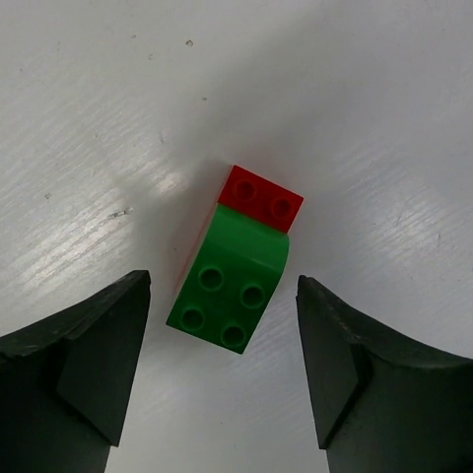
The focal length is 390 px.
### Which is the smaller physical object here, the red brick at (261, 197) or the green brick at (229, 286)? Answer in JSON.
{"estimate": "red brick"}

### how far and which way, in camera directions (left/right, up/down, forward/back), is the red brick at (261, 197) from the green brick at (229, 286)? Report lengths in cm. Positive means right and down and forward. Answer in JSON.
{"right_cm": 1.3, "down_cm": -3.3, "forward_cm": 1.5}

